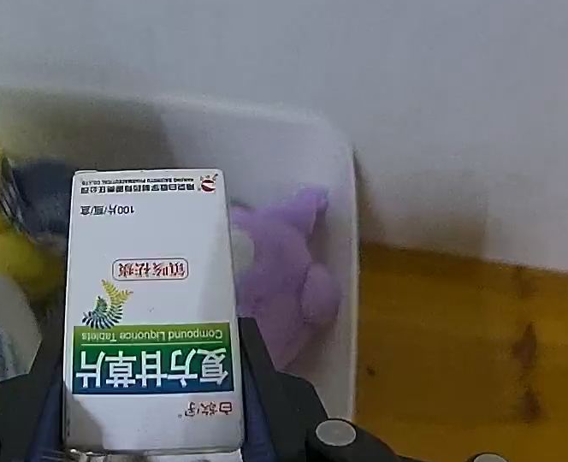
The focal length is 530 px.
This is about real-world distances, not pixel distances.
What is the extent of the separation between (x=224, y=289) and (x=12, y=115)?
0.239 m

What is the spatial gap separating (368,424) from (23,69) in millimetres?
275

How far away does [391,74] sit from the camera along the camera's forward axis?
0.262 metres

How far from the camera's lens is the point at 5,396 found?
80mm

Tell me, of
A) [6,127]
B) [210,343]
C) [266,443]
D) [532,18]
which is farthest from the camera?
[6,127]

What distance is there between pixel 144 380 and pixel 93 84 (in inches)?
8.62

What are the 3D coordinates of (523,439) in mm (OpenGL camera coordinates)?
(149, -122, -277)

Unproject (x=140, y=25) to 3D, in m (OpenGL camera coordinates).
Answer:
(-0.069, 0.103, -0.245)

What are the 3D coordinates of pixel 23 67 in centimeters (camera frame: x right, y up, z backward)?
(-14.4, 9.3, -26.2)

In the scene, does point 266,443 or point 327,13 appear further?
point 327,13

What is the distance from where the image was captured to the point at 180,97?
0.276 m

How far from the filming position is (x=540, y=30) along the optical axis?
0.236 metres

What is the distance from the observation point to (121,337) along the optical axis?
0.100m

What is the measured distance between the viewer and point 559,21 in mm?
231

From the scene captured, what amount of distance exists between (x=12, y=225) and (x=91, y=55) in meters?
0.100

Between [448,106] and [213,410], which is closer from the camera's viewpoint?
[213,410]

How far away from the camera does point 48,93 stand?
270mm

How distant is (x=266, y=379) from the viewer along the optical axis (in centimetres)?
9.7

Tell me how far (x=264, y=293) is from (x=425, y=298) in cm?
14.3

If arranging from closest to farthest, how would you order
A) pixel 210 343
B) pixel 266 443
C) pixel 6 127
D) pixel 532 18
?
pixel 266 443 → pixel 210 343 → pixel 532 18 → pixel 6 127

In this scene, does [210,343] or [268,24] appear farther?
[268,24]

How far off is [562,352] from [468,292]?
0.083 m

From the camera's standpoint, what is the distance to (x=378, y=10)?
0.236 metres
